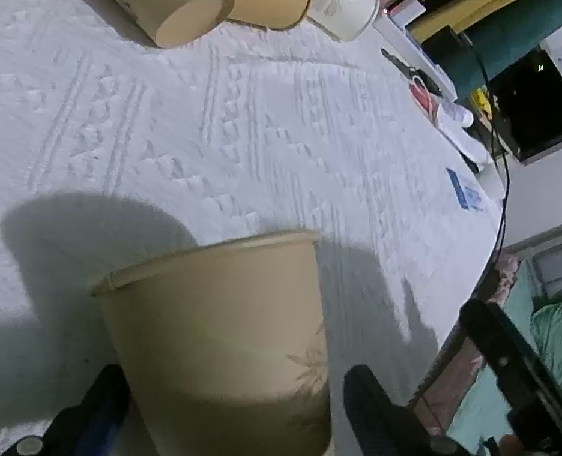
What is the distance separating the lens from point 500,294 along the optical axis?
139.7cm

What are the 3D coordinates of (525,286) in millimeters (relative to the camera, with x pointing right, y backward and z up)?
(1320, -1647, -260)

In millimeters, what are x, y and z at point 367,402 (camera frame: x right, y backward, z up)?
(25, -93, -48)

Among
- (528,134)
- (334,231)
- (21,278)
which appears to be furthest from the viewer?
(528,134)

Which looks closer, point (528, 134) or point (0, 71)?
point (0, 71)

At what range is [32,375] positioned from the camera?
9.4 centimetres

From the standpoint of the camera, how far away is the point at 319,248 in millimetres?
211

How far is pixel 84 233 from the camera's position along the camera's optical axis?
0.13 meters

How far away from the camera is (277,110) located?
0.24 meters

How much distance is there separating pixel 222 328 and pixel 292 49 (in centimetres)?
28.3

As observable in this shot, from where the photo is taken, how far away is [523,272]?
1.71 m

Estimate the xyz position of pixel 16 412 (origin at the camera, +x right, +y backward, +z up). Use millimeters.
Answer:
(-84, -85, -58)

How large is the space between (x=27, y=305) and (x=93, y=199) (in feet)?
0.17

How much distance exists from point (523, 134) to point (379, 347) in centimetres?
179.6

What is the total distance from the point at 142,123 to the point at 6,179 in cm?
7.2

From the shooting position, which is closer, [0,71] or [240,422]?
[240,422]

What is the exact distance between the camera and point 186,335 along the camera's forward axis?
0.258ft

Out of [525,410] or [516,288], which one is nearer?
[525,410]

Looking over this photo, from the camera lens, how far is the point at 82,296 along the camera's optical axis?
117mm

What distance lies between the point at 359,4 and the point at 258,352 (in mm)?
366

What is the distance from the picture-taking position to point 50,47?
0.15 m

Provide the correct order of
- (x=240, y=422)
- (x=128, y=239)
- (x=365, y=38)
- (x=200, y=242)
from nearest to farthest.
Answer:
(x=240, y=422) < (x=128, y=239) < (x=200, y=242) < (x=365, y=38)

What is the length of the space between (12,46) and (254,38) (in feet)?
0.59
